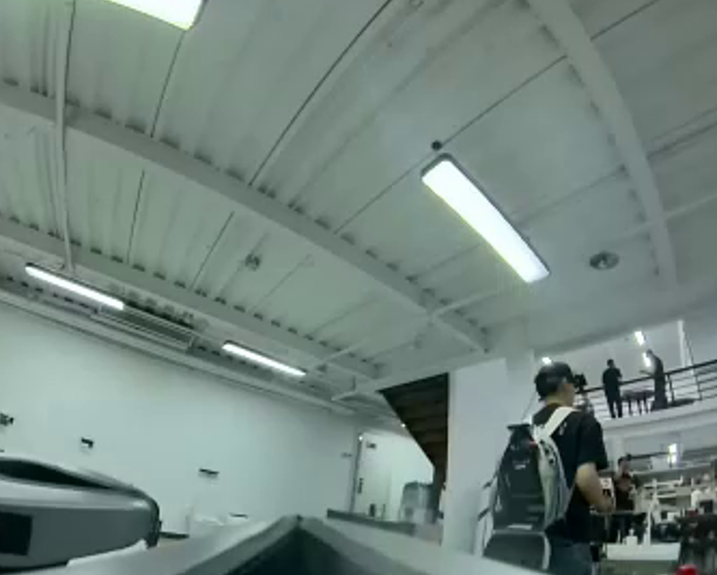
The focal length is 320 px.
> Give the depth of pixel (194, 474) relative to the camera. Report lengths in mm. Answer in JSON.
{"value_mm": 3553}
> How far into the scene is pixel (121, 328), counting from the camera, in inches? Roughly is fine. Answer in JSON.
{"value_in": 136}
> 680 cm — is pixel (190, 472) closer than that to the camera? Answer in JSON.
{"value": true}
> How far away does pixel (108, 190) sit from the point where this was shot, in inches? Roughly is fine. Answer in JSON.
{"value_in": 82}
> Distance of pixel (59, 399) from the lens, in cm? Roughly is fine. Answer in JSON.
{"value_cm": 288}
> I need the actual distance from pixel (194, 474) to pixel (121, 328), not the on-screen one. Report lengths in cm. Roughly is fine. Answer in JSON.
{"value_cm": 223}
